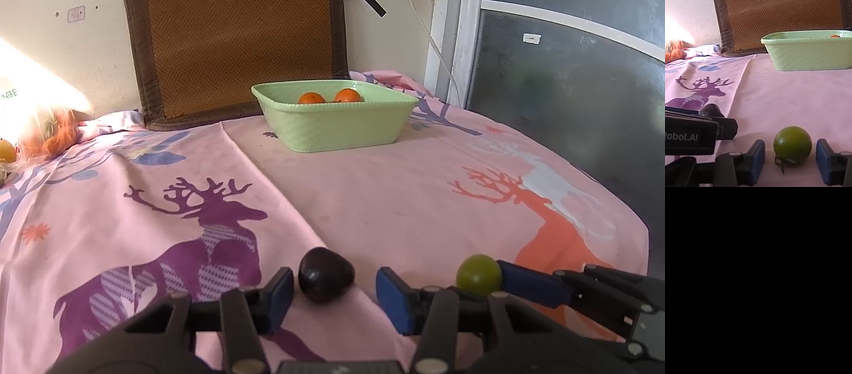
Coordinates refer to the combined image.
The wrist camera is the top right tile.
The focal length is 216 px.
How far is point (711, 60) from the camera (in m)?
0.492
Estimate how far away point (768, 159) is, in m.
0.150
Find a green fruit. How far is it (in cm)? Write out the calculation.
Location: (793, 144)
Endpoints: (783, 128), (798, 164)
Size in pixels = √((798 − 783)² + (164 − 128)²) = 39 px
Real size ≈ 2.7 cm
Depth = focal length × real size ÷ size in pixels = 216 × 2.7 ÷ 39 = 15.0 cm
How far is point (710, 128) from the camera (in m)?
0.110
